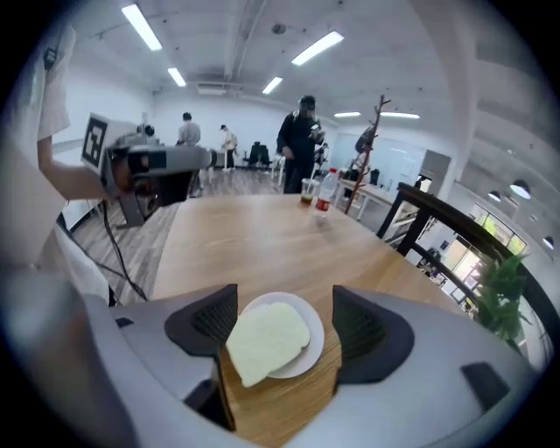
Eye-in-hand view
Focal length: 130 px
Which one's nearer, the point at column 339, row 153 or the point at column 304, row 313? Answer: point at column 304, row 313
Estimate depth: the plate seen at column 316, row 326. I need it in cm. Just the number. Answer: 21
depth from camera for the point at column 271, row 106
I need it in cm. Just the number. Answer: 410
